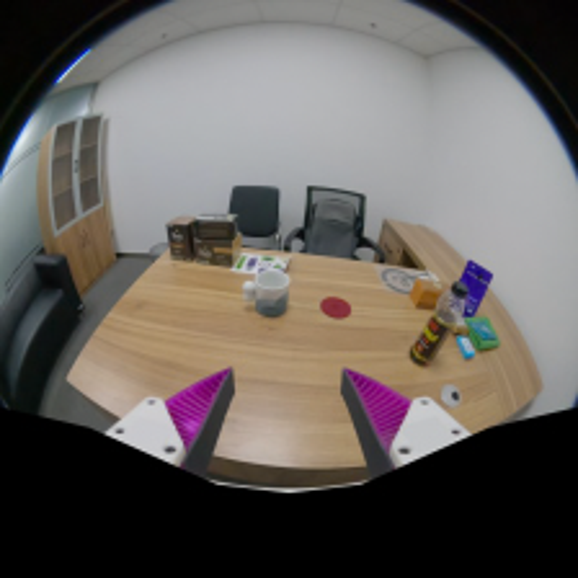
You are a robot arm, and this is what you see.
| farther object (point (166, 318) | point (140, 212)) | Point (140, 212) |
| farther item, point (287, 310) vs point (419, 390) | Point (287, 310) |
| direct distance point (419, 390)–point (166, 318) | 0.66 m |
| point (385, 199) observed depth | 1.76 m |
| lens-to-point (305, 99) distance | 1.32 m |
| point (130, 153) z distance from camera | 1.51 m |
